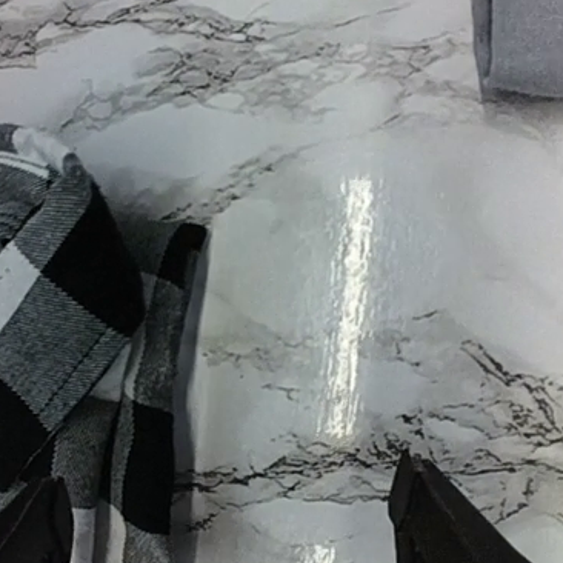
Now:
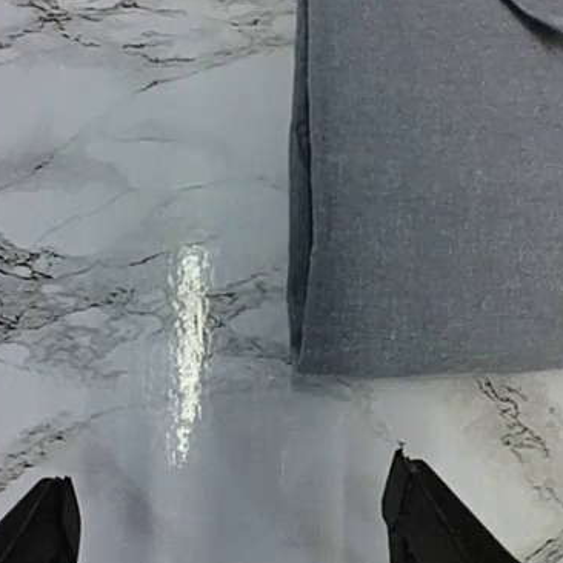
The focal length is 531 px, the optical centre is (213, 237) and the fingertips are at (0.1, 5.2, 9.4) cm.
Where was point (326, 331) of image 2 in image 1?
[512, 45]
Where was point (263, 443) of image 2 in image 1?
[459, 176]
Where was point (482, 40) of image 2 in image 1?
out of view
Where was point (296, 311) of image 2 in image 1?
[483, 48]
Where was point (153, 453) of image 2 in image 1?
[357, 181]
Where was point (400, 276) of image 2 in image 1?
out of view
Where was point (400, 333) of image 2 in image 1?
out of view
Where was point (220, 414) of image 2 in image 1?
[420, 145]
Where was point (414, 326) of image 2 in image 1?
out of view
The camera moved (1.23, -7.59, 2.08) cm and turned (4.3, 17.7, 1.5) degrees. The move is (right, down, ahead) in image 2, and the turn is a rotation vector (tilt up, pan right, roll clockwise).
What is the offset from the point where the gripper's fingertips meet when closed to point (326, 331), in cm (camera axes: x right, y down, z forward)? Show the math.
In image 1: (512, 45)
Lens distortion: too large to triangulate
Depth ≈ 14.4 cm
Right of the camera = (x - centre x) × depth / focal length = (326 - 213) × 14.4 / 531 = 3.1 cm
Down from the camera = (y - centre y) × depth / focal length = (331 - 237) × 14.4 / 531 = 2.5 cm
Offset = (right, down, depth) - fingertips = (3.1, 2.5, 14.4) - (0.1, 5.2, 9.4) = (3.0, -2.7, 5.0) cm
Would the fingertips close on that exact spot? no
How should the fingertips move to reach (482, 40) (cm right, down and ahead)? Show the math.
In image 1: out of view, so can't triangulate
Depth ≈ 16.5 cm
Right of the camera ≈ 9.6 cm
Down from the camera ≈ -7.1 cm
Offset = (right, down, depth) - fingertips = (9.6, -7.1, 16.5) - (0.1, 5.2, 9.4) = (9.5, -12.3, 7.1) cm
Would the fingertips close on that exact spot? no
